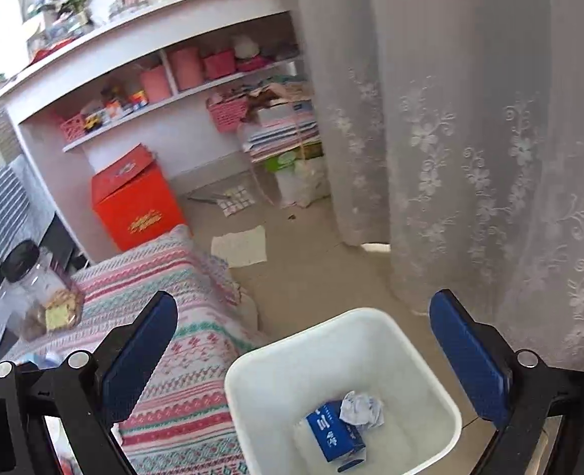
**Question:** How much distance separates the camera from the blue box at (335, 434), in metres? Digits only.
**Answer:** 0.457

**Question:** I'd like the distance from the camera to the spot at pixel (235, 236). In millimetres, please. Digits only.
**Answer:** 1019

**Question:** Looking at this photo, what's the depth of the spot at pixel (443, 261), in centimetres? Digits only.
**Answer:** 49.4

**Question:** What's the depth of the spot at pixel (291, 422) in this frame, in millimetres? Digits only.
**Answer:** 485

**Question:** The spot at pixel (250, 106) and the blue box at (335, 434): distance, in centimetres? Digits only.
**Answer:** 90.6

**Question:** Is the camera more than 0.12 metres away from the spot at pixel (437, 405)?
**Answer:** Yes

